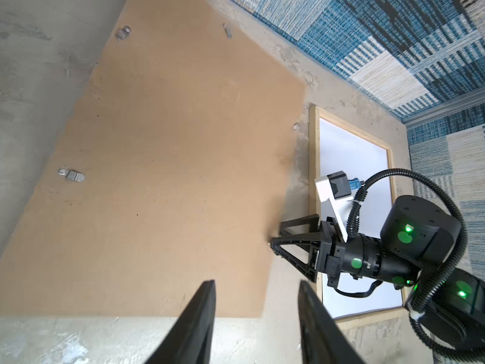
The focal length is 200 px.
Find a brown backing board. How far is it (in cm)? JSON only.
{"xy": [164, 173], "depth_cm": 29.8}
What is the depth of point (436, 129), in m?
0.712
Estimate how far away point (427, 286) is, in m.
0.244
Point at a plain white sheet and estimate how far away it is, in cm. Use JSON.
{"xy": [347, 158], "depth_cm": 53.4}
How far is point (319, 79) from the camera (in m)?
0.541
